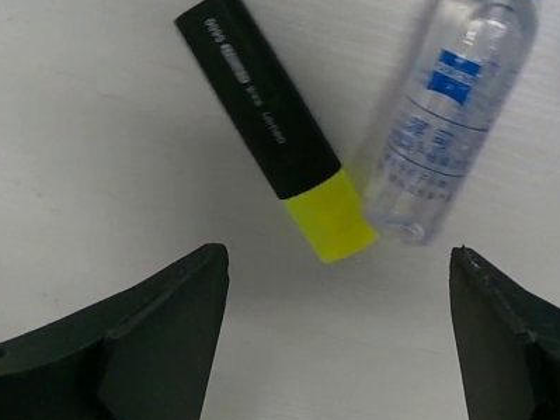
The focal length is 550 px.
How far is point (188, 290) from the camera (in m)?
0.117
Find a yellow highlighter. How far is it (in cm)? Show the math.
Location: (249, 79)
Opposite edges: (202, 2), (353, 253)
Apparent size = √((353 − 202)² + (253 − 2)²) = 293 px
Physical size ≈ 10.5 cm
Distance = focal length × physical size ÷ apparent size = 550 × 10.5 ÷ 293 = 19.7 cm
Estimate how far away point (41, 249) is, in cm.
23.3
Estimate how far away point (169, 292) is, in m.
0.106
